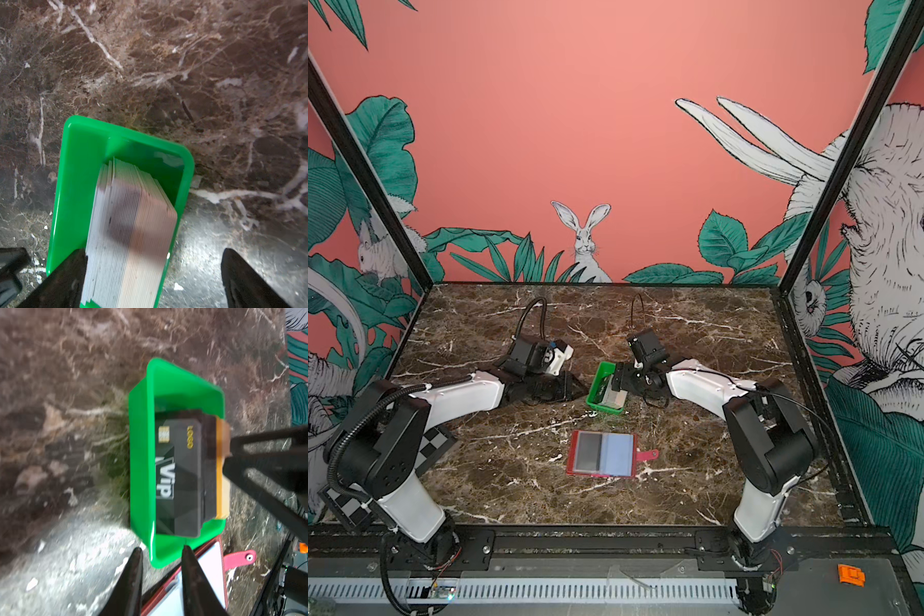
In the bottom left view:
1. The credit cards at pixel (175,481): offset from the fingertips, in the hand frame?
right 1.3 cm, up 1.1 cm and forward 5.1 cm
